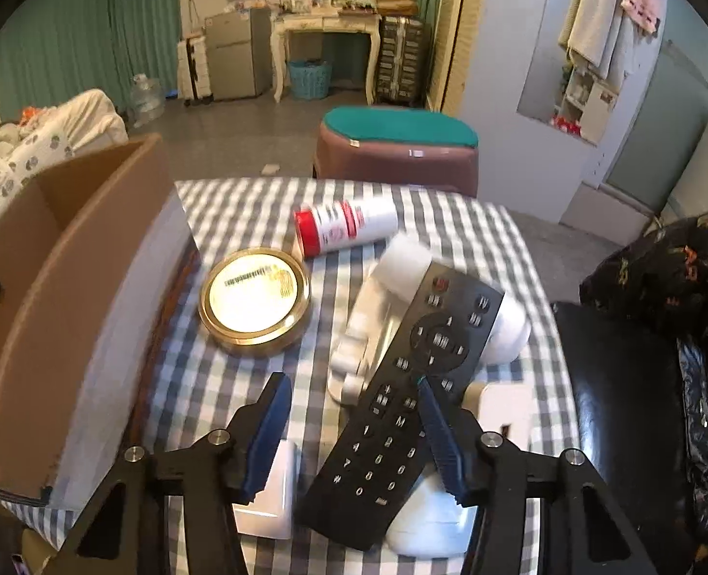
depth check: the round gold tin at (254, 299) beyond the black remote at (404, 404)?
yep

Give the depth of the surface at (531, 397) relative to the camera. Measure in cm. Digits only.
11.1

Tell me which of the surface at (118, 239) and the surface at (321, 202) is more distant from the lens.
surface at (321, 202)

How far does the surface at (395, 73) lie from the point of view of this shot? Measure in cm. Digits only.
169.4

